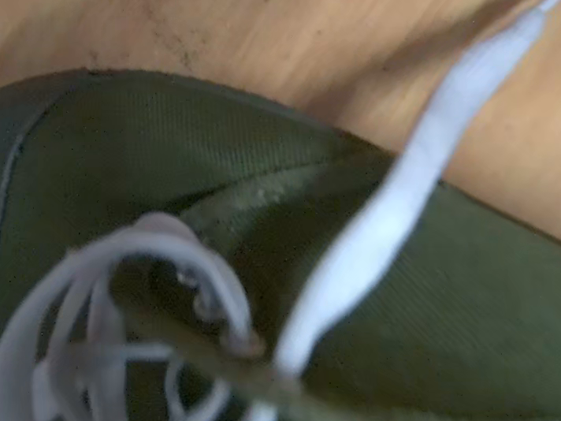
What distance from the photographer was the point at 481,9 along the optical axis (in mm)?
137

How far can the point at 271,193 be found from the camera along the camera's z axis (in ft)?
0.402

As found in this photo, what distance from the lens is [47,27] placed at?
171 millimetres

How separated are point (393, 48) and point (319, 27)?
21 millimetres

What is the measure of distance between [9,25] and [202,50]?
6.9 cm

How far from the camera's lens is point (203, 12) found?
0.156 meters

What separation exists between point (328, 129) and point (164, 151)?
0.040 meters

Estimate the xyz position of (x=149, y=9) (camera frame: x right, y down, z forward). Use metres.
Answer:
(-0.039, -0.055, 0.161)

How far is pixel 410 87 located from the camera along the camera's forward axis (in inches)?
5.56

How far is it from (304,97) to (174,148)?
0.040 meters

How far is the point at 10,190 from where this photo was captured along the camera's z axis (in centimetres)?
14.4

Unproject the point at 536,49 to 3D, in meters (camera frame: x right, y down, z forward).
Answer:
(0.061, -0.035, 0.134)

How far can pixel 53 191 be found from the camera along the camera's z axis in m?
0.140

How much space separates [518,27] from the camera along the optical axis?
13.1 centimetres

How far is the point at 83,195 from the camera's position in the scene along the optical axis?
0.449 ft

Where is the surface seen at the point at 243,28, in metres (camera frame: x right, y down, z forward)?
(-0.011, -0.047, 0.153)
